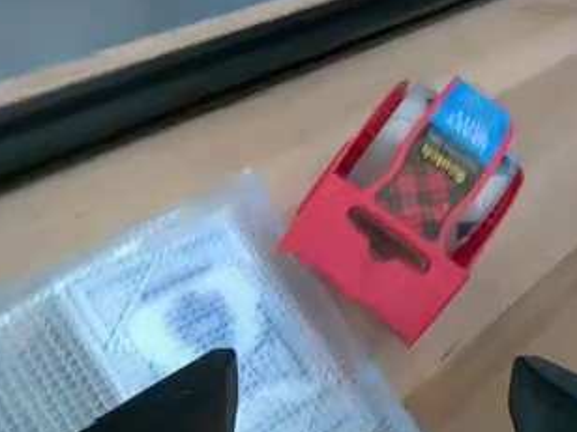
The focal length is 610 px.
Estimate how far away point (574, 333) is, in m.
0.273
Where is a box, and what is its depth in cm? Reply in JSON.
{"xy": [381, 236], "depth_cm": 20.0}
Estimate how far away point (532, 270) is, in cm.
28.0
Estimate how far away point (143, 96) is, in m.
0.228
